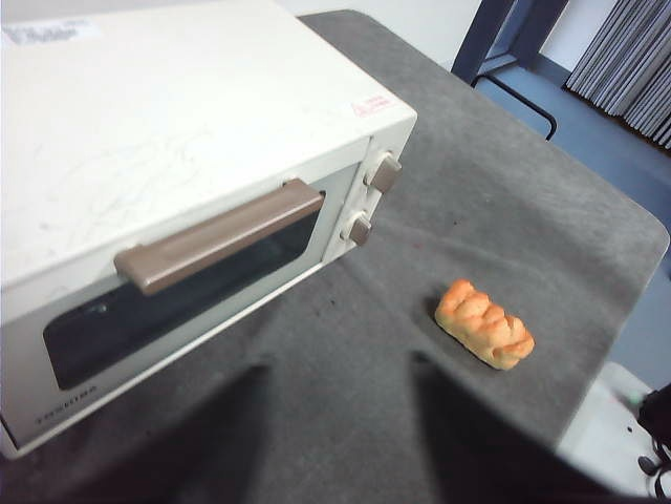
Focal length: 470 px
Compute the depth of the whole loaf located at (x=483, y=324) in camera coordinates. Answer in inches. ~19.6 inches.
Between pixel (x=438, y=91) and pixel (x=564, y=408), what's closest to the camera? Pixel (x=564, y=408).
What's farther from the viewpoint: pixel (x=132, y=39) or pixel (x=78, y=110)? Pixel (x=132, y=39).
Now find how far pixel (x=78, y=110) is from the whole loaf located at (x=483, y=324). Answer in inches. ~15.9 inches.
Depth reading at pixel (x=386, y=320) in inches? ~20.5 inches.
